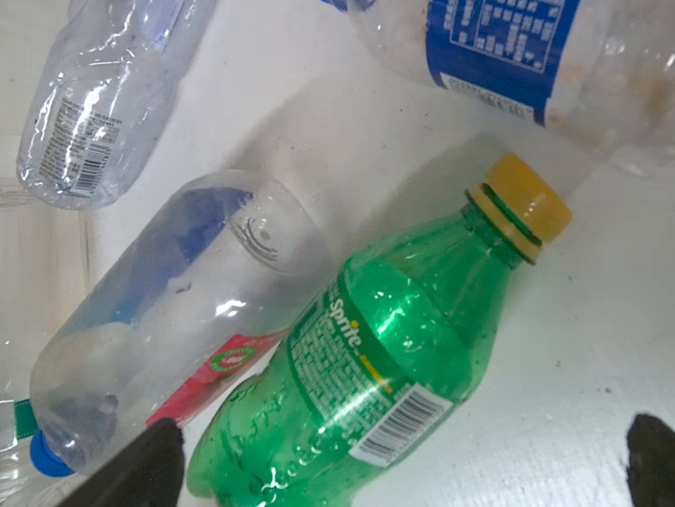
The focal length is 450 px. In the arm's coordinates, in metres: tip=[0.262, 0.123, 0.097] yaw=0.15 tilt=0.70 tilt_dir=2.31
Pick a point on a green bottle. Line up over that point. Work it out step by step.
Green bottle: pixel (375, 352)
Going straight down, the gripper lands at: (473, 379)
Gap right in the picture ≈ -0.026 m
Gap up in the picture ≈ 0.009 m
Picture right, in the arm's axes = (cos(yaw), sin(yaw)) = (cos(0.15), sin(0.15)) = (0.989, 0.149)
Picture up, in the arm's axes = (-sin(yaw), cos(yaw)) = (-0.149, 0.989)
Move = gap right × picture right + gap up × picture up = -0.026 × (0.989, 0.149) + 0.009 × (-0.149, 0.989) = (-0.027, 0.005) m
New position = tip + move = (0.262, 0.123) + (-0.027, 0.005) = (0.235, 0.128) m
Length of the move = √((-0.027)² + 0.005²) = 0.027 m
Lined up before the move (within 0.02 m)? 0.027 ≥ 0.02, so no
